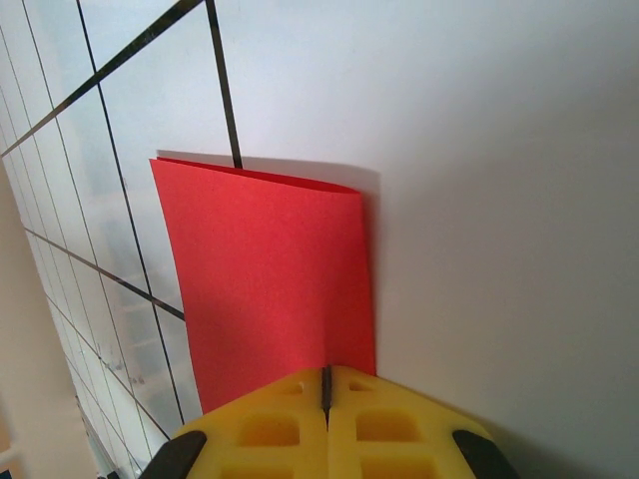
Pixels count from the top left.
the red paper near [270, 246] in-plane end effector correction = left 1.4 cm; up 2.9 cm
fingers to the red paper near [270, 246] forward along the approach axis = 1.8 cm
